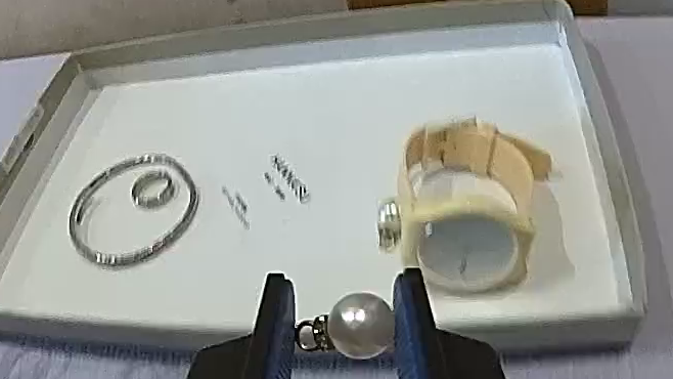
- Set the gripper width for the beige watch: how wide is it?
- 50 mm.
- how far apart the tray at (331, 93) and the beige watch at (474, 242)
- 143 mm.
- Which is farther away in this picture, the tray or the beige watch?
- The tray.
